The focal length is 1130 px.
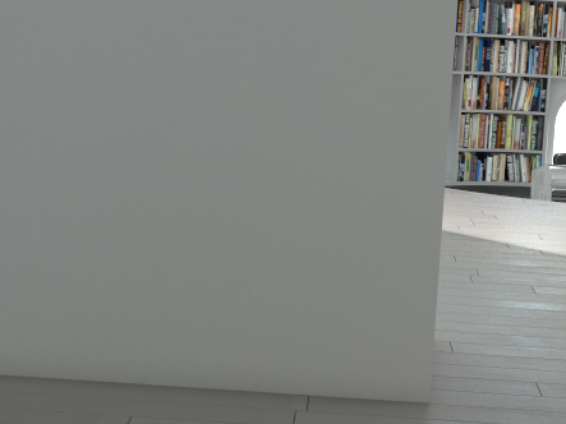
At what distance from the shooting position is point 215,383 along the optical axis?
11.5ft

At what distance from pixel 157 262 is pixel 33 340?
1.48 ft

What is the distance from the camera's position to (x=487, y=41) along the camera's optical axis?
36.7 ft

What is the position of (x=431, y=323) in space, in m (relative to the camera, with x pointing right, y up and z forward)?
(0.44, -0.33, 3.41)

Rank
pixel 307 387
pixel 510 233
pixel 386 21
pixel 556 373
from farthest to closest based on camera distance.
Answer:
1. pixel 510 233
2. pixel 556 373
3. pixel 307 387
4. pixel 386 21

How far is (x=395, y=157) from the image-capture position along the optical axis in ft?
10.9

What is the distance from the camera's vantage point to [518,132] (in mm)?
11372

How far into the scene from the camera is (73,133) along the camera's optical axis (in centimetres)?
338

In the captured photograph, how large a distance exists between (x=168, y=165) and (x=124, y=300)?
0.43 metres

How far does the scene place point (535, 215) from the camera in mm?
6692

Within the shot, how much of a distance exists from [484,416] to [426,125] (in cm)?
87

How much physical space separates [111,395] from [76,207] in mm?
561

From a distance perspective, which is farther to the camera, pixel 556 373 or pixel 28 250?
pixel 556 373

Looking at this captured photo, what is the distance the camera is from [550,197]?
29.9 feet

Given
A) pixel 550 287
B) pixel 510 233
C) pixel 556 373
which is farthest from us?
pixel 510 233

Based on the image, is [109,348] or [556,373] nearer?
[109,348]

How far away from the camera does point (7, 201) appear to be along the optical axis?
343cm

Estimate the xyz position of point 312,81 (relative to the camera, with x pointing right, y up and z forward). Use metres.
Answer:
(0.09, 0.38, 3.30)

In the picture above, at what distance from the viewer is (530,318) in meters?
4.44

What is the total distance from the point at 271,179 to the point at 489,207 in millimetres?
3736

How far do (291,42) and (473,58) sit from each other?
8174 mm

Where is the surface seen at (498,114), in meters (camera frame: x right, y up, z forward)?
(2.22, 1.00, 11.53)

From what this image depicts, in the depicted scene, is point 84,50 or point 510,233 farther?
point 510,233
